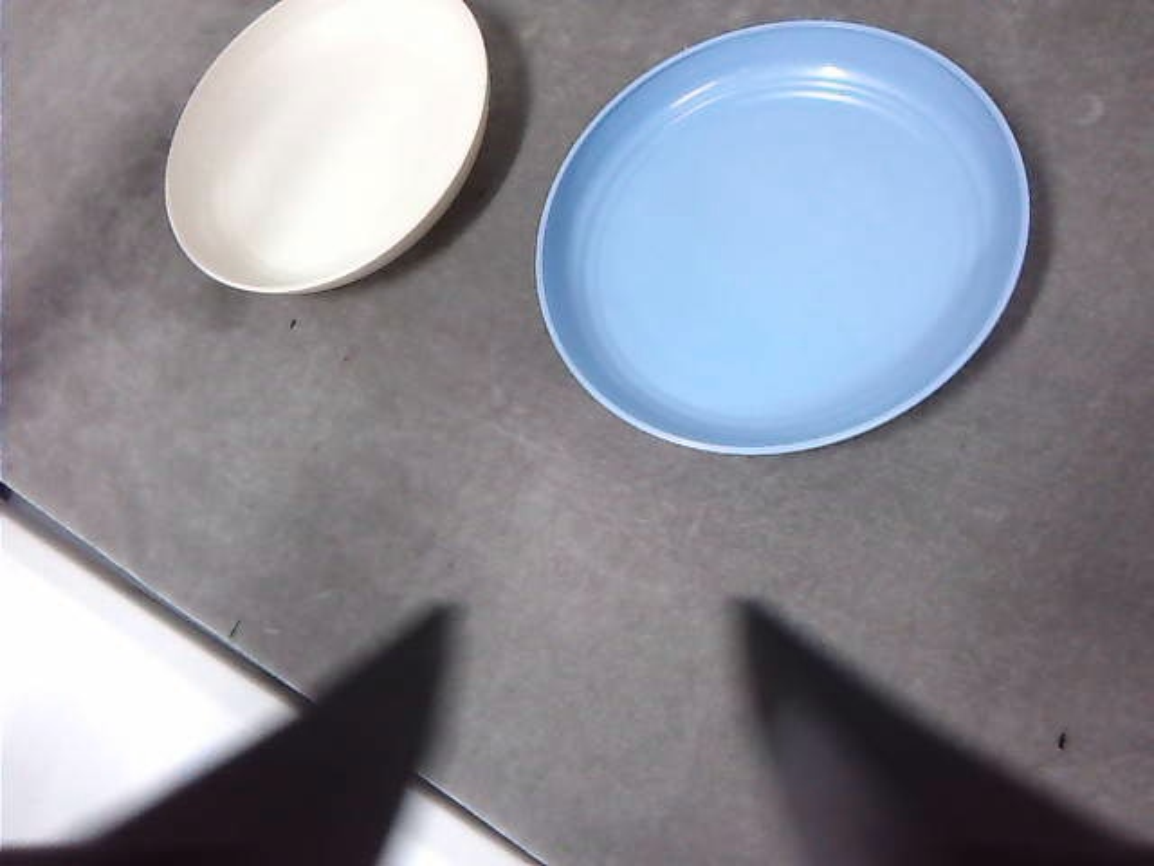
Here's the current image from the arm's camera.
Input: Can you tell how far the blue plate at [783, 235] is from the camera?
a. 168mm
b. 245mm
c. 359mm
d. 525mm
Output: c.
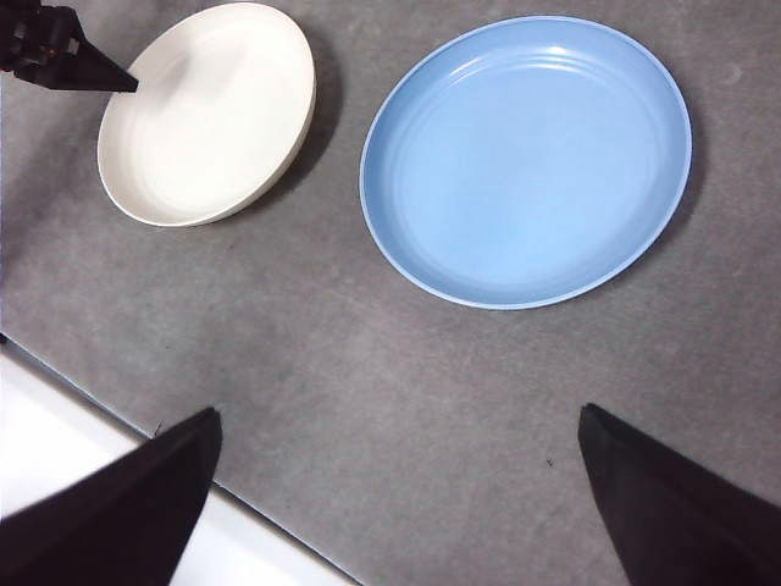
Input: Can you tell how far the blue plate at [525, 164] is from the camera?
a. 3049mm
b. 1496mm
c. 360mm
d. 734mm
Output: c.
